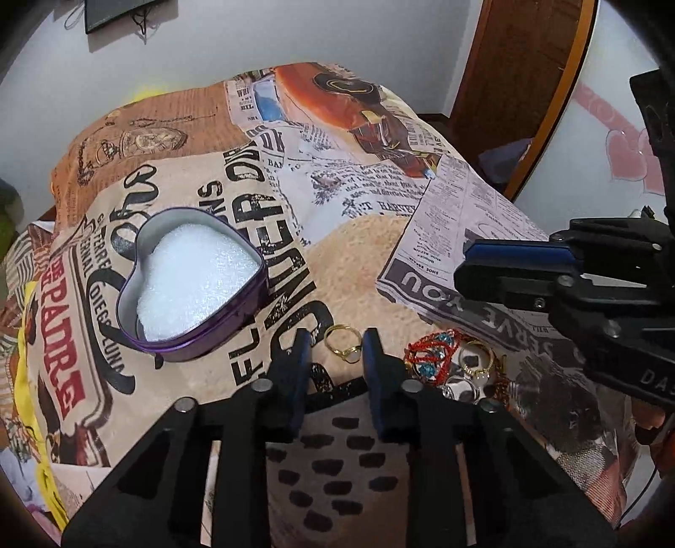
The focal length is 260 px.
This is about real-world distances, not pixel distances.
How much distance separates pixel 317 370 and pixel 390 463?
0.055m

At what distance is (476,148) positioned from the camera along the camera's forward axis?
62.89 inches

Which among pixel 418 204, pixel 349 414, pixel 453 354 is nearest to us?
pixel 349 414

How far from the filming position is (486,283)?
0.305 ft

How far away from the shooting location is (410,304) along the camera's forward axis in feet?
0.480

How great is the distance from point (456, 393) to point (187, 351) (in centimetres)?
15.0

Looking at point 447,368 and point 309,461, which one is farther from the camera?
point 447,368

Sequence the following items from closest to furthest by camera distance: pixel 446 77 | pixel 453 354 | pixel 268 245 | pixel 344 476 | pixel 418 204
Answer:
pixel 344 476, pixel 453 354, pixel 268 245, pixel 418 204, pixel 446 77

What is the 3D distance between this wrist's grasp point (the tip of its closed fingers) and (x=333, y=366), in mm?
17

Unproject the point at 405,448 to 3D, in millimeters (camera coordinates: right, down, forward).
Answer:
(29, 77, 91)

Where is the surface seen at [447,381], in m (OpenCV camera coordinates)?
(0.056, 0.056, 0.115)

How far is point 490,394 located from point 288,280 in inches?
5.61

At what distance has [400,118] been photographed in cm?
45.4

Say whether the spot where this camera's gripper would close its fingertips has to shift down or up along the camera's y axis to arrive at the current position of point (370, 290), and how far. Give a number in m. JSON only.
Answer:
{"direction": "up", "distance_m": 0.024}

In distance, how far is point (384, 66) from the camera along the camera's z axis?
122.3 centimetres

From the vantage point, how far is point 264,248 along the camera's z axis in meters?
0.198

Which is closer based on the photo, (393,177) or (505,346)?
(505,346)

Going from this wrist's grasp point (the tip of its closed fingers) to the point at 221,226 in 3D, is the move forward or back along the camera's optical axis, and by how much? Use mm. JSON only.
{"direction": "forward", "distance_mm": 31}

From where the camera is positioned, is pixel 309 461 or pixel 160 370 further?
pixel 160 370

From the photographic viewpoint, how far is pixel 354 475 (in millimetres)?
82

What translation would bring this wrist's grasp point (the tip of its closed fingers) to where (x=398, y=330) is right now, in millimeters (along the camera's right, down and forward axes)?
(32, -3, 2)

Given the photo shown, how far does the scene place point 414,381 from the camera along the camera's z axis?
80mm

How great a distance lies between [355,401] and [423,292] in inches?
3.23

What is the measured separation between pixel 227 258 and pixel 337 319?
0.082m

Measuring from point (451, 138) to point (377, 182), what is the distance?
1854 mm

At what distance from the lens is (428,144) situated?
0.426 metres

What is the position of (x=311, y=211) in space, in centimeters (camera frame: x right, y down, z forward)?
(-2.3, -5.1, 21.6)
